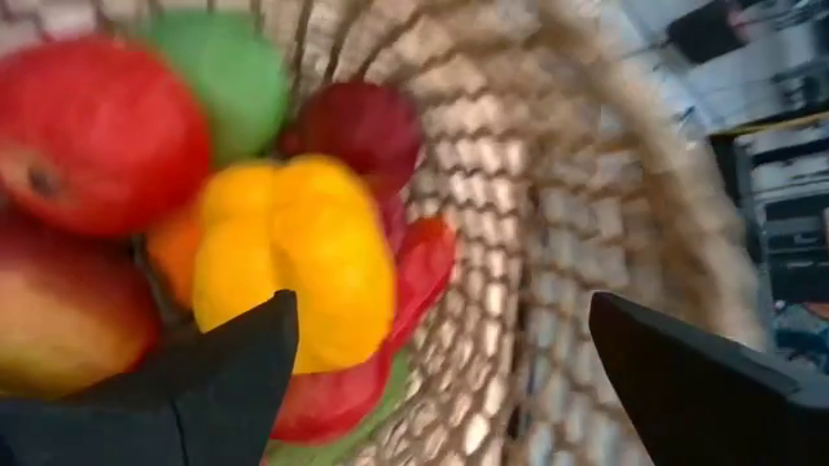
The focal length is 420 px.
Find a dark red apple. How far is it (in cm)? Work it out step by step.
Position in the image: (105, 137)
Edge pixels: (105, 38), (105, 236)
Size in the image = 236 - 38 = 198 px
True size ≈ 8.1 cm
Distance = focal length * true size / size in the image = 420 * 8.1 / 198 = 17.2 cm
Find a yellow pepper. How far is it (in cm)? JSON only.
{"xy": [292, 237], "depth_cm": 15.1}
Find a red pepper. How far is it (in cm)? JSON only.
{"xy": [332, 399], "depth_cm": 17.8}
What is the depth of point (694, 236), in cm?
13.0
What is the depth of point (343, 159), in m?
0.243
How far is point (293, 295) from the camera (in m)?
0.102
